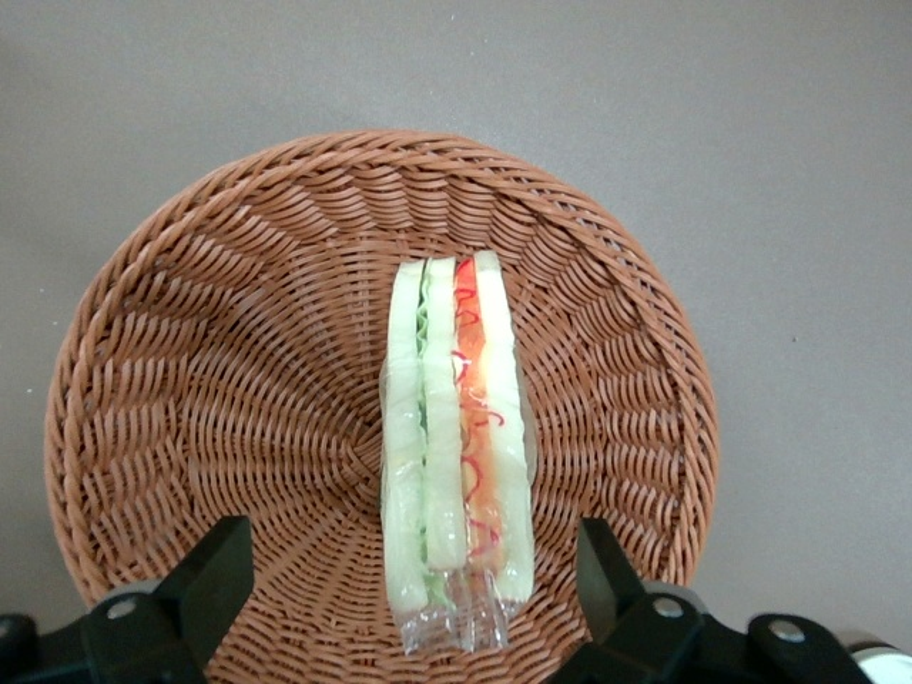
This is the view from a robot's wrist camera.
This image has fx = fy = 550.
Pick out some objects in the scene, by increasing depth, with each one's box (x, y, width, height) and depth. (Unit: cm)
- wrapped sandwich: [380, 251, 154, 402], 18.6 cm
- brown wicker basket: [46, 131, 671, 553], 27.2 cm

